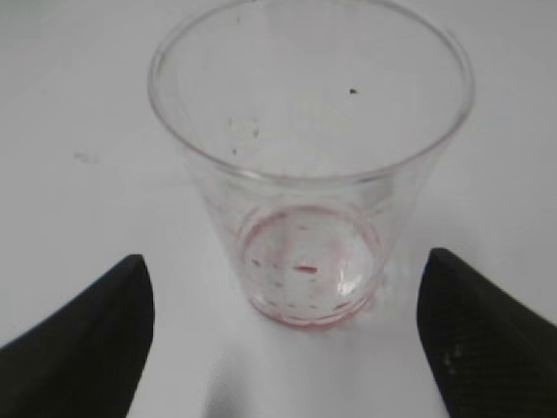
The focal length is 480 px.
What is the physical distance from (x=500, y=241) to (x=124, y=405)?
0.448ft

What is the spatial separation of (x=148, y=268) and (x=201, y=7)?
0.18 m

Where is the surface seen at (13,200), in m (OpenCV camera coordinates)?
(-0.106, -0.003, 0.196)

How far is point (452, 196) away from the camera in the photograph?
18.8 cm

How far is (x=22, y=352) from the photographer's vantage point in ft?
0.26

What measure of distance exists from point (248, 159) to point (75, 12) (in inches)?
6.57

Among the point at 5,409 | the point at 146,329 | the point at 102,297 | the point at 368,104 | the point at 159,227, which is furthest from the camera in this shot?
the point at 368,104

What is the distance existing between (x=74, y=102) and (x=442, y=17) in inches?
7.98

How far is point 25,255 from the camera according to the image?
17.9cm

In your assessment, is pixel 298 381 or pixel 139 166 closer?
pixel 298 381

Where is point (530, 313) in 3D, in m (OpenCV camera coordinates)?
(0.047, 0.020, 0.090)

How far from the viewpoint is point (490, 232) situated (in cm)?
17.7

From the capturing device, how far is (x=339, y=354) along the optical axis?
0.15 metres

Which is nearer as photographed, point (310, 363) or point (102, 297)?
point (102, 297)

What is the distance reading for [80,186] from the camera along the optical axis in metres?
0.20

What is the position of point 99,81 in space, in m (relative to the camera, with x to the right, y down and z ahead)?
(-0.089, -0.064, 0.242)

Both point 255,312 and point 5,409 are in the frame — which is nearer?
point 5,409

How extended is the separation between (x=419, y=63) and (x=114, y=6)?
0.18 metres

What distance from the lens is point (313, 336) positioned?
0.15m

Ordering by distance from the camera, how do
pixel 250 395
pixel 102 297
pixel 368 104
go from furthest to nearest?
pixel 368 104, pixel 250 395, pixel 102 297

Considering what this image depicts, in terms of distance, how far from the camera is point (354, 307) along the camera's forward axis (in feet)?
0.52

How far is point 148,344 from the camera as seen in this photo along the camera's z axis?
12.0 centimetres

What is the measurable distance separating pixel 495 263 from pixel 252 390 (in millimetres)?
94
